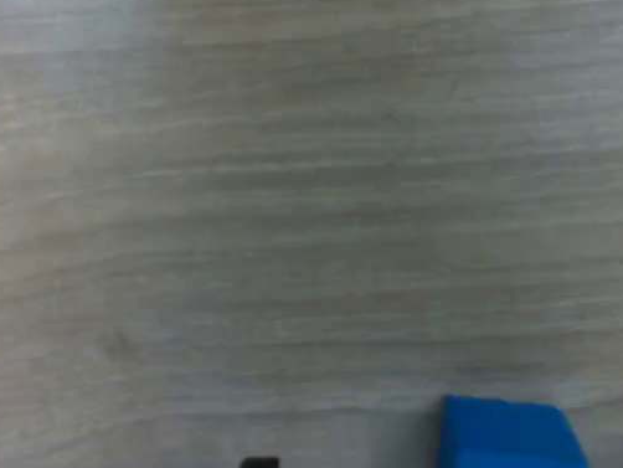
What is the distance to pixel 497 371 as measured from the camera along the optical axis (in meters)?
0.17

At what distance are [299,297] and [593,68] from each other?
7.9 centimetres

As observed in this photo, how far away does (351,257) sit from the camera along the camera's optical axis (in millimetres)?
166

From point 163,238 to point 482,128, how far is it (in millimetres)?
73

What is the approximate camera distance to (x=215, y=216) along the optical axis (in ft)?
0.55

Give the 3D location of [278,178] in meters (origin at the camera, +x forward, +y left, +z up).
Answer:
(0.164, 0.007, 0.012)

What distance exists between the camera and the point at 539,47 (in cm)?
15.5

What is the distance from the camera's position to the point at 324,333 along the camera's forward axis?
17.0cm

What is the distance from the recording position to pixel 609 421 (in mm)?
168

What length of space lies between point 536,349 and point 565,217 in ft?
0.10

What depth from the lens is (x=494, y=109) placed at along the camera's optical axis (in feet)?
0.52

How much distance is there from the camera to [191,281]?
0.17 metres

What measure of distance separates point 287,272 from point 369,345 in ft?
0.08

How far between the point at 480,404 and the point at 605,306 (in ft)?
0.11

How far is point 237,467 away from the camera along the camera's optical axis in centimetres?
17.7

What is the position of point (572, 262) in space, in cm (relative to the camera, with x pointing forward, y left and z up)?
(16.2, -5.6, -0.6)

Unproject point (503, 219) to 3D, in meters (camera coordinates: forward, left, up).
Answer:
(0.162, -0.041, 0.003)

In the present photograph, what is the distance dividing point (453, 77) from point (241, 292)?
6.6 centimetres
